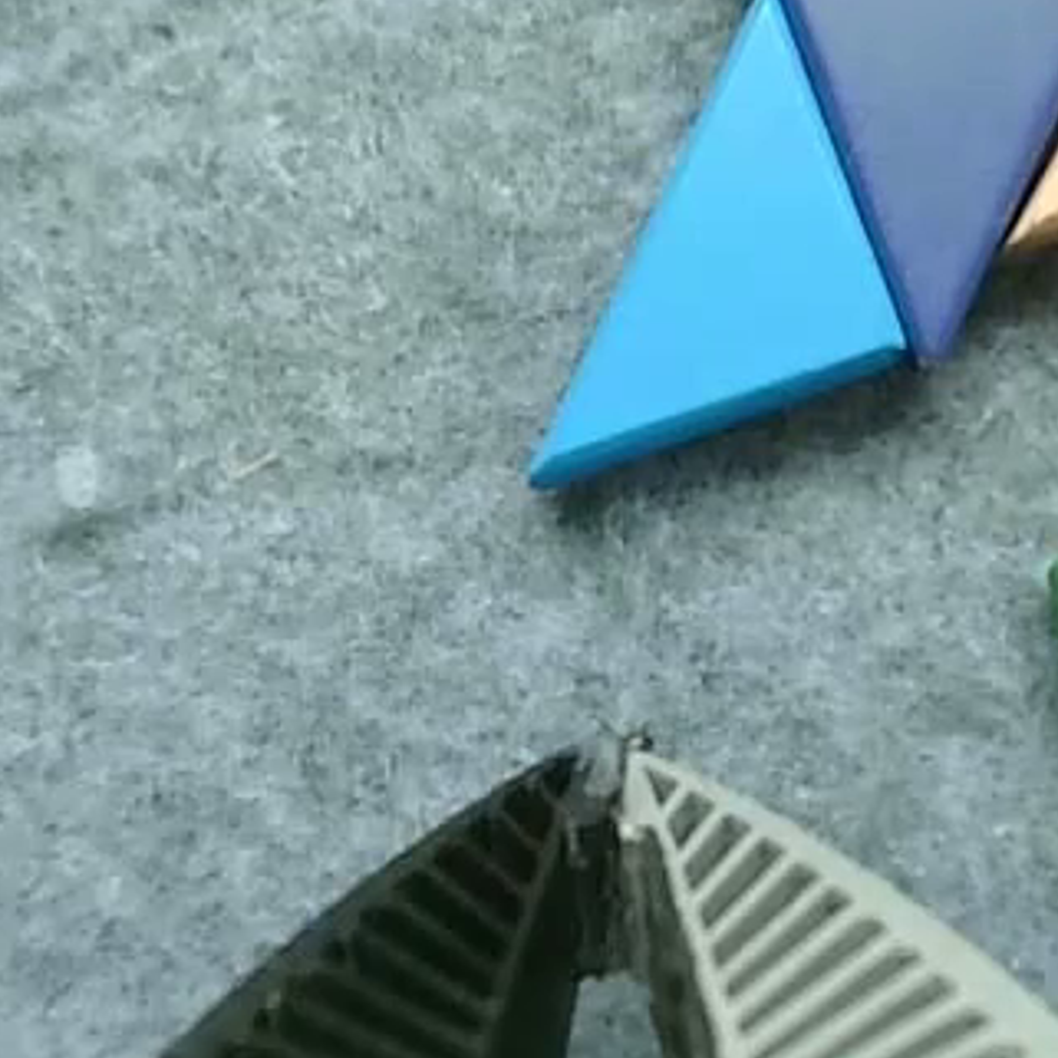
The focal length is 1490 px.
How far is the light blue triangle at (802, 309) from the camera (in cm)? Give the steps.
True span ≈ 2.4 cm
Edges: (641, 231), (899, 356)
Apparent span = √((899 − 641)² + (356 − 231)²) = 287 px
Distance from the camera = focal length × true span ÷ apparent span = 1490 × 2.4 ÷ 287 = 12.5 cm
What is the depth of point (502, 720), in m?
0.135
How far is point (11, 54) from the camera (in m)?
0.143
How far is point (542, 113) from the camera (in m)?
0.137
